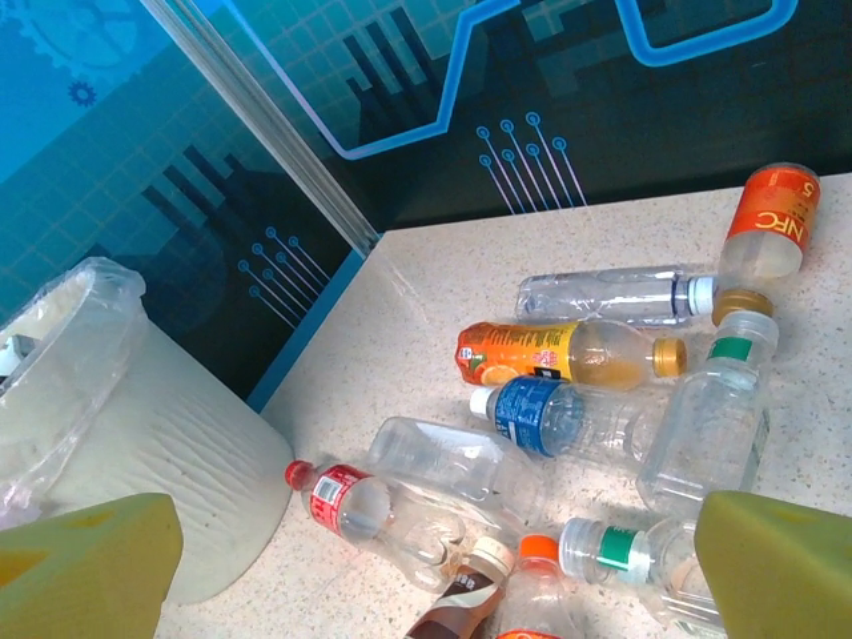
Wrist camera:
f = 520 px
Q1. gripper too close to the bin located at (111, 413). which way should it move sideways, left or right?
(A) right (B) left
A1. A

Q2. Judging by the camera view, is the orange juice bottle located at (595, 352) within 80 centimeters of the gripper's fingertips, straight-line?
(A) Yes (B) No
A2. A

